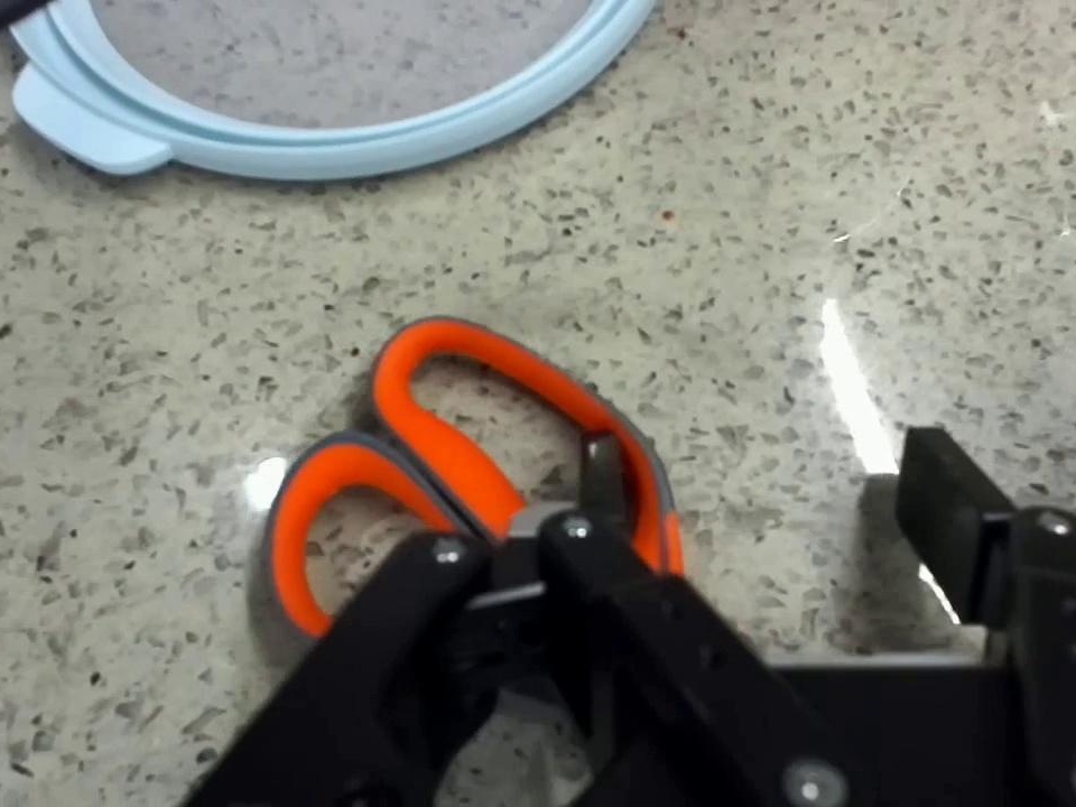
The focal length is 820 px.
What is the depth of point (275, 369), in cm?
18.4
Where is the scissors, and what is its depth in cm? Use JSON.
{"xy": [425, 466], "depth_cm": 16.2}
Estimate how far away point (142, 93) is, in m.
0.21
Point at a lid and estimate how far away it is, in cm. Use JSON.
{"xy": [260, 87], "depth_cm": 21.7}
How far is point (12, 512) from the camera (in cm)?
17.1
